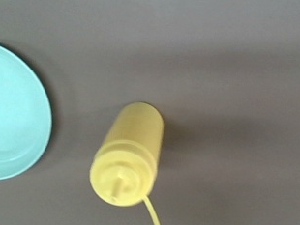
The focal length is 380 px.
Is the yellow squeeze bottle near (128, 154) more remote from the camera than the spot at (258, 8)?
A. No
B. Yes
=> A
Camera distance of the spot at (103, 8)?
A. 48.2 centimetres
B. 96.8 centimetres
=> A
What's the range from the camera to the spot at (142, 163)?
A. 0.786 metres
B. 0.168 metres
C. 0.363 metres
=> C
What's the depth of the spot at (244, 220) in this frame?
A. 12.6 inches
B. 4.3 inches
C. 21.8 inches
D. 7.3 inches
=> C
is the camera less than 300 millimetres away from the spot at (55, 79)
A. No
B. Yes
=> A
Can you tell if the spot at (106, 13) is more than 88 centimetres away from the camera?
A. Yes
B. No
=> B
